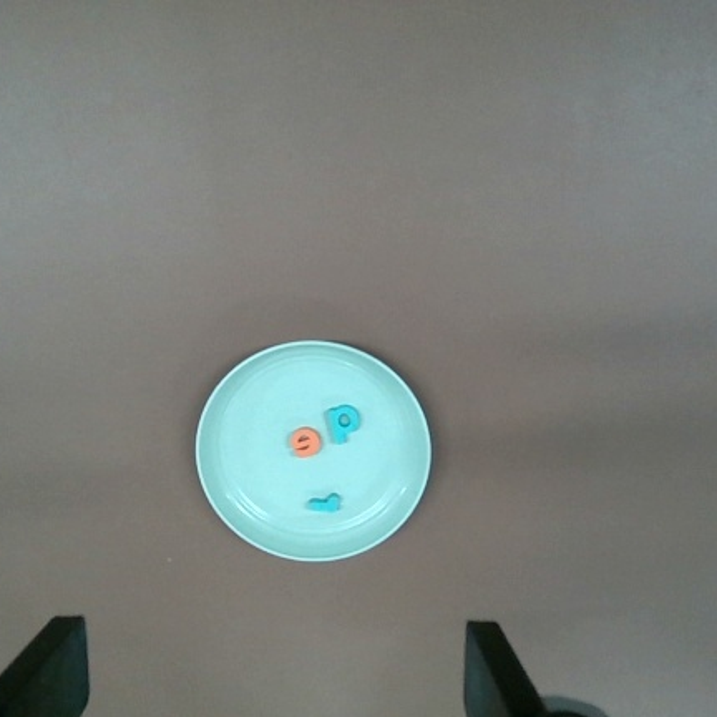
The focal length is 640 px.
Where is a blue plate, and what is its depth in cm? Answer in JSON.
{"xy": [314, 440], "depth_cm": 55.8}
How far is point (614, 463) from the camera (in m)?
0.561
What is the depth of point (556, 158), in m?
0.496
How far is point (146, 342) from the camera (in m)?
0.547
